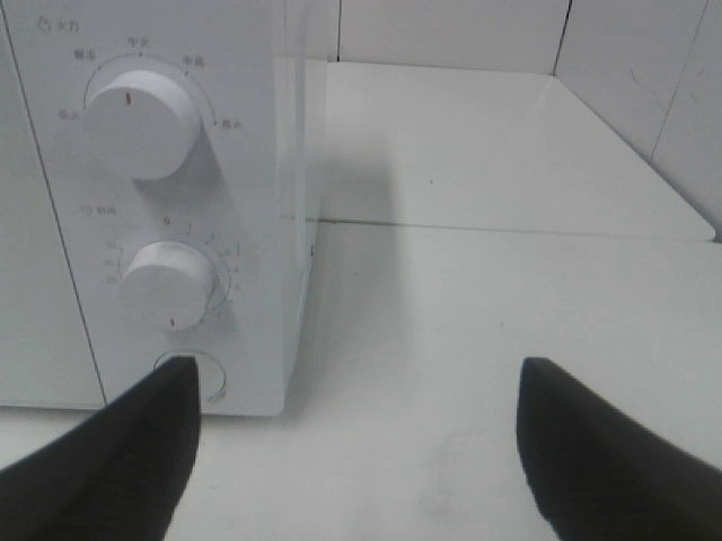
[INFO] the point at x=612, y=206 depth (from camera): 590 mm
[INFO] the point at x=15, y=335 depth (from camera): 274 mm
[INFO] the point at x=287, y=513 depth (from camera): 272 mm
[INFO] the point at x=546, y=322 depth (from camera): 417 mm
